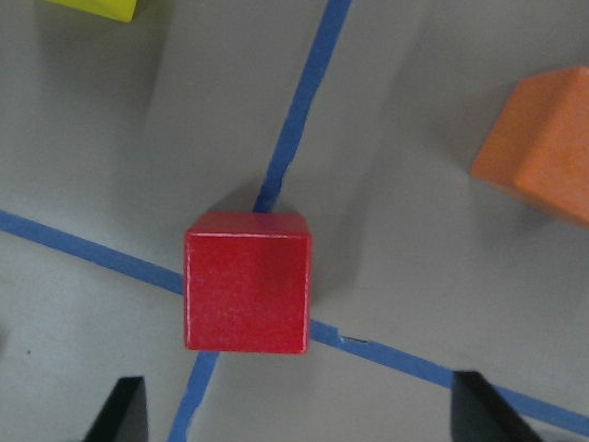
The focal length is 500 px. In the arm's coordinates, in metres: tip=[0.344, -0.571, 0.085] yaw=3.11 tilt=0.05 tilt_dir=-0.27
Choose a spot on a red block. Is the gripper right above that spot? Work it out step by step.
Red block: pixel (248, 260)
Going straight down, the gripper lands at: (294, 347)
Gap right in the image ≈ -0.018 m
Gap up in the image ≈ 0.034 m
Image right, in the arm's axes = (cos(yaw), sin(yaw)) = (cos(3.11), sin(3.11)) = (-1.000, 0.032)
Image up, in the arm's axes = (-sin(yaw), cos(yaw)) = (-0.032, -1.000)
Move = gap right × image right + gap up × image up = -0.018 × (-1.000, 0.032) + 0.034 × (-0.032, -1.000) = (0.017, -0.035) m
Target = tip + move = (0.344, -0.571) + (0.017, -0.035) = (0.361, -0.606) m
Distance to move = √(0.017² + (-0.035)²) = 0.039 m
Lined up (within 0.02 m)? 0.039 ≥ 0.02, so no
